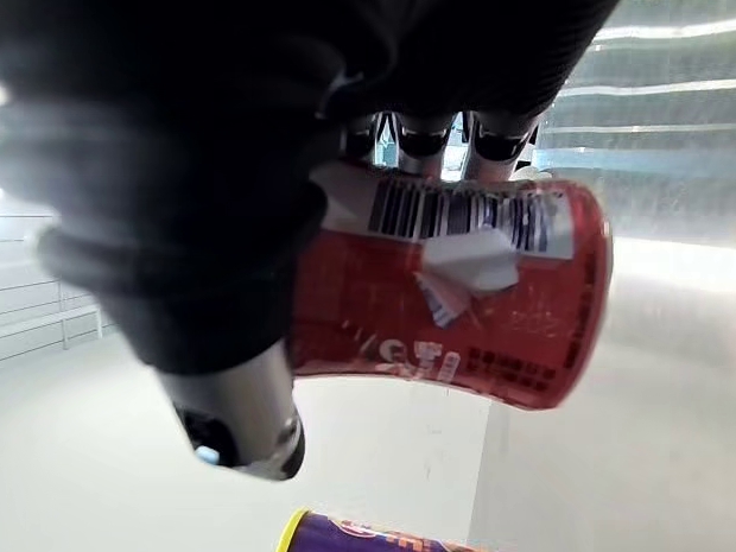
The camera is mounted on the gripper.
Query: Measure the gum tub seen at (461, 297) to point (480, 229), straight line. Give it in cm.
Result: About 1.8 centimetres, straight-line.
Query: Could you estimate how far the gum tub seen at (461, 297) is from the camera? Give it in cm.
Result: 8.7 centimetres or so.
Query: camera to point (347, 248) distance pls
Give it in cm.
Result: Estimated at 8.8 centimetres.
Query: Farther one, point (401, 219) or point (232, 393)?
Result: Point (401, 219) sits farther back.
